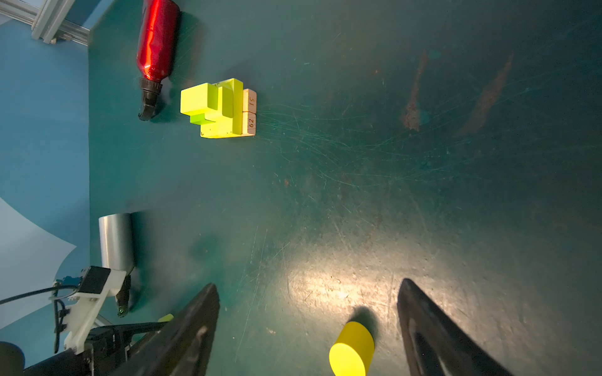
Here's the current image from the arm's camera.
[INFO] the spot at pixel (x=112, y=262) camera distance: 15.5 inches
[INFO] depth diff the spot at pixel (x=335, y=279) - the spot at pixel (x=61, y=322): -1.6 inches
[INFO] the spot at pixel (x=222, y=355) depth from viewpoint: 11.4 inches
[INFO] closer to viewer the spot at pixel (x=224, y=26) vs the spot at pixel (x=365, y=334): the spot at pixel (x=365, y=334)
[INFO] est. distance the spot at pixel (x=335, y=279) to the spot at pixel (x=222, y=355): 8.4 inches
